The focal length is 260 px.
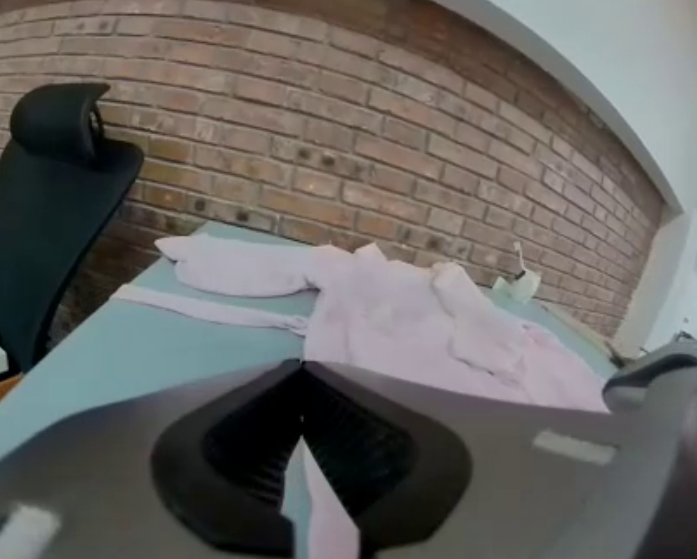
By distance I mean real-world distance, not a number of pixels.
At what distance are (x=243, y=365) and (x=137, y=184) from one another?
0.572 meters

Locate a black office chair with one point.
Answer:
(47, 214)

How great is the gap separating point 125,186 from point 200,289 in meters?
0.249

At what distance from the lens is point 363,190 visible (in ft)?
2.016

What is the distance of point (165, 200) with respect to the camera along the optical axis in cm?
51.6

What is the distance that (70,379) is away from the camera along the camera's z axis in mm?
129

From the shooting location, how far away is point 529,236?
0.792 m

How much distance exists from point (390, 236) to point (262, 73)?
0.507 metres

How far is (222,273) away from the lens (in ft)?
1.136

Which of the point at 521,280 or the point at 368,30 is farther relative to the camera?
the point at 521,280

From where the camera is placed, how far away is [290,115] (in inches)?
19.93

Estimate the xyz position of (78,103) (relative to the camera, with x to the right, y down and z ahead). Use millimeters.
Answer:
(-467, -299, 244)

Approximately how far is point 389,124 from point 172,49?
1.822 ft

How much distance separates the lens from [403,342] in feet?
1.094

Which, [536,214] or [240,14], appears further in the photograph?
[536,214]

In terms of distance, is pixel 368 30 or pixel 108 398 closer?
pixel 108 398

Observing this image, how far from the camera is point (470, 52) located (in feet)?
1.720

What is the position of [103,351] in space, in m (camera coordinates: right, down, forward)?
(-0.204, 0.072, 0.166)
